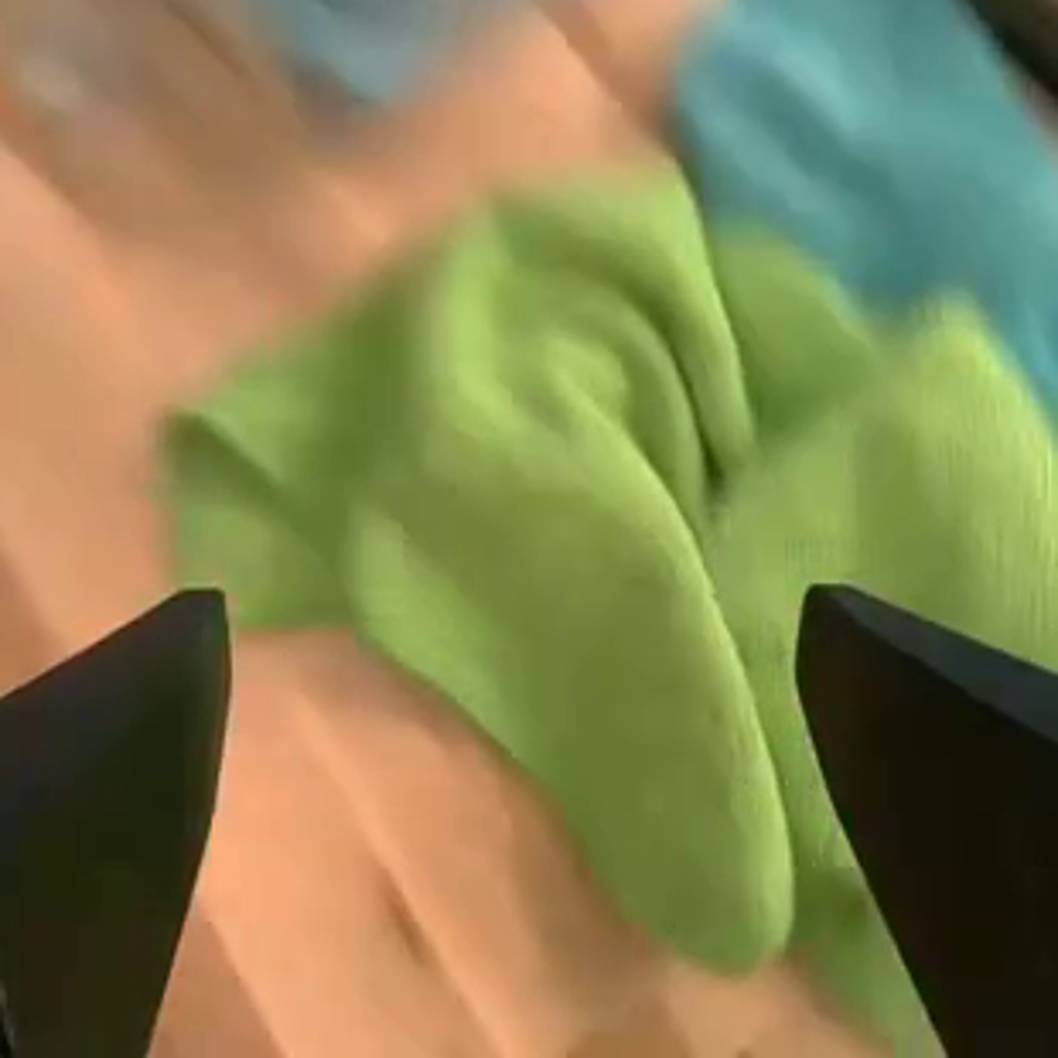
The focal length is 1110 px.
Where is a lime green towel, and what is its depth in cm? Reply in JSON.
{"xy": [544, 476], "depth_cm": 24.6}
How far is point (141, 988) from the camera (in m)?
0.083
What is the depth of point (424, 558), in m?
0.265
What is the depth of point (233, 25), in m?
0.302
